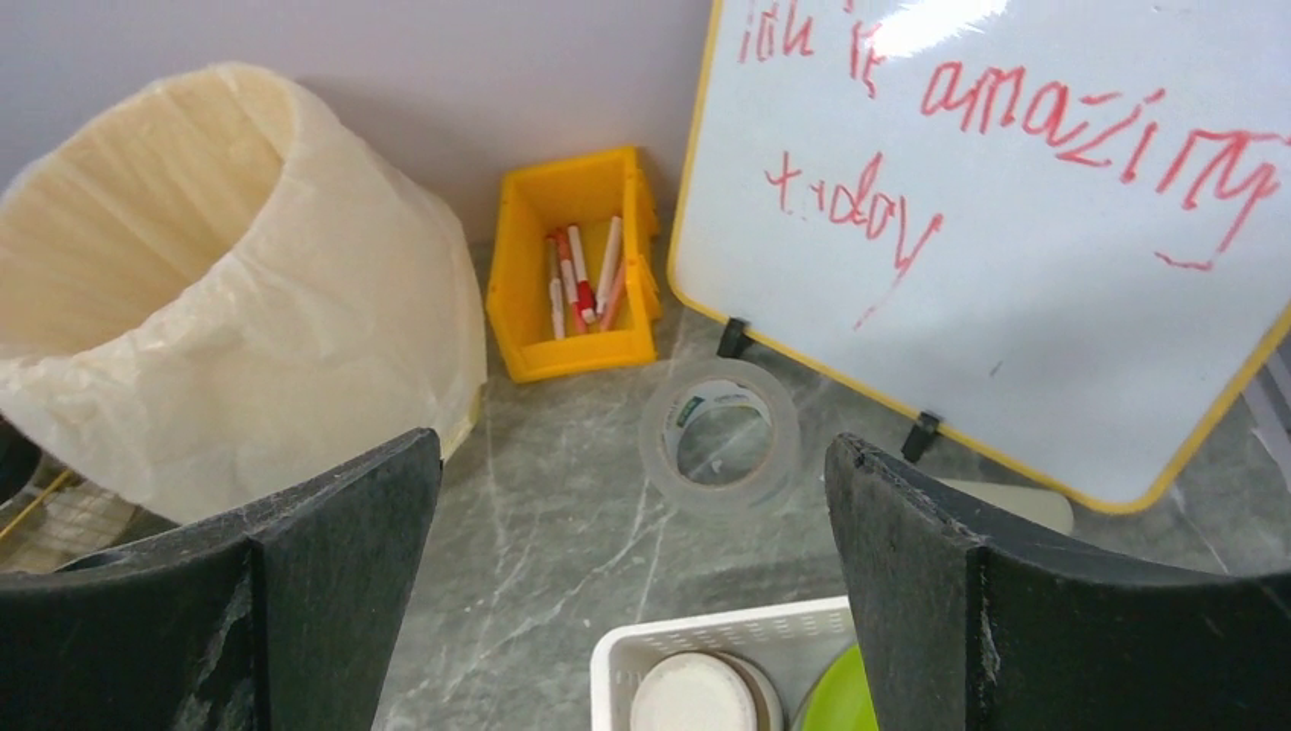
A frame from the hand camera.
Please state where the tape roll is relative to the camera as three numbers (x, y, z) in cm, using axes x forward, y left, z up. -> [47.1, -4.1, -1.6]
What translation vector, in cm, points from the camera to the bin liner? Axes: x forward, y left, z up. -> [34.2, 21.6, 2.4]
